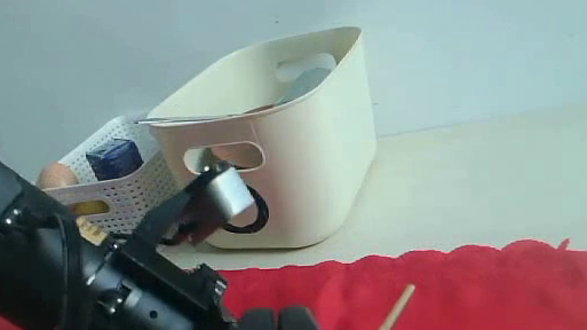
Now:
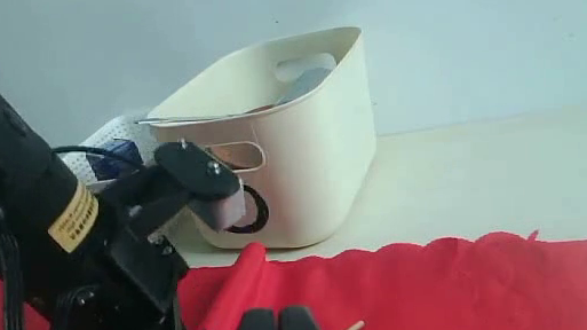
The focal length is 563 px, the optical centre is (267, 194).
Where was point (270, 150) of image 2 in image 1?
[270, 150]
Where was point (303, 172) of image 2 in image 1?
[303, 172]
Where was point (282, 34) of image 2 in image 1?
[281, 34]
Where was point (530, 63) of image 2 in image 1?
[530, 63]
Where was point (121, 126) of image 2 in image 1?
[121, 126]
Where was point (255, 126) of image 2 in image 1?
[255, 126]
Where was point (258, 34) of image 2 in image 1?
[257, 34]
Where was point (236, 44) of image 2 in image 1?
[235, 43]
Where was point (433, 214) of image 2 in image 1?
[433, 215]
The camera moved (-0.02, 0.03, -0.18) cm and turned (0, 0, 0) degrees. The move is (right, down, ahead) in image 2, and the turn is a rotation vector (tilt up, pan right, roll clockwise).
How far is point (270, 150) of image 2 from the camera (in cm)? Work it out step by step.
In image 1: (270, 150)
Lens distortion: small
Without the rotation = (270, 150) rotated by (0, 0, 0) degrees = (270, 150)
Disparity in x = 270 - 270 = 0 px, too small to triangulate
Estimated depth ≈ 47.9 cm
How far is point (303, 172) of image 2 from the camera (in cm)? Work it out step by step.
In image 1: (303, 172)
Lens distortion: small
Without the rotation = (303, 172) rotated by (0, 0, 0) degrees = (303, 172)
Disparity in x = 303 - 303 = 0 px, too small to triangulate
Estimated depth ≈ 49.5 cm
